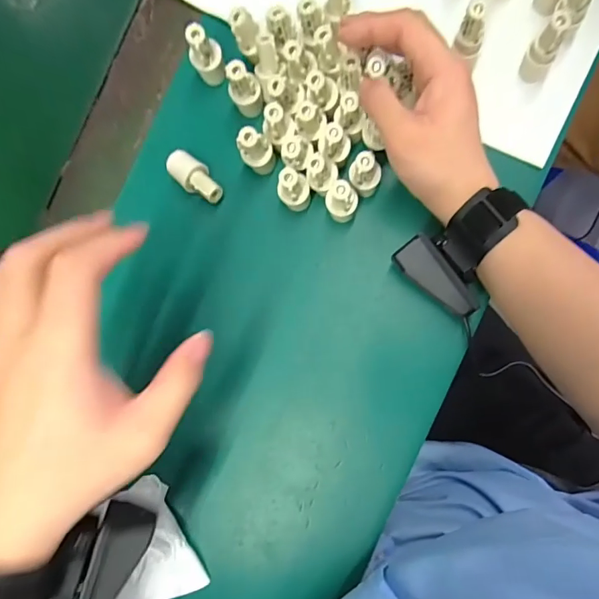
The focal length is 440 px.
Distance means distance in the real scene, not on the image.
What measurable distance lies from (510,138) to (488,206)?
0.387 feet

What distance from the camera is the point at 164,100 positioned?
0.398 meters

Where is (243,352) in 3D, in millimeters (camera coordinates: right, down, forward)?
(-43, 45, 359)

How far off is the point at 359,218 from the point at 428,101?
0.100m

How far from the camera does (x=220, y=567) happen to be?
34.0 centimetres

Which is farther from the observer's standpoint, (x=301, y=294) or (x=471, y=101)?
(x=301, y=294)

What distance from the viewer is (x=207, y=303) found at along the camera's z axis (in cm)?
36.9

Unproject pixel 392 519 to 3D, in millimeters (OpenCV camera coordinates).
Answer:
(80, 191, 346)

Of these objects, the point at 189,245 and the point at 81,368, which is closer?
the point at 81,368

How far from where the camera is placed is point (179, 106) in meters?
0.396

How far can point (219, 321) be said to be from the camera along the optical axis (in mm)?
364

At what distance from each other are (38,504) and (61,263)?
4.36 inches

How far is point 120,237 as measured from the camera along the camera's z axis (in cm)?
23.8

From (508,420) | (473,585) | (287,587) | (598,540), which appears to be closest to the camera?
(473,585)

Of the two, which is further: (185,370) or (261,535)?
(261,535)

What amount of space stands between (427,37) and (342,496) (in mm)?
324

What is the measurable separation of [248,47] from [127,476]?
0.316m

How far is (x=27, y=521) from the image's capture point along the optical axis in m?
0.205

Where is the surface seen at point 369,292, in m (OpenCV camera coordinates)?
(0.059, -0.004, 0.355)

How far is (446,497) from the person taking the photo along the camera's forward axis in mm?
344

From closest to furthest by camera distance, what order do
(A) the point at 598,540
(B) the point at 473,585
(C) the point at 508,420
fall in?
(B) the point at 473,585
(A) the point at 598,540
(C) the point at 508,420

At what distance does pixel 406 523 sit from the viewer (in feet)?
1.106

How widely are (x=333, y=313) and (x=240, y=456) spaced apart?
0.453 ft
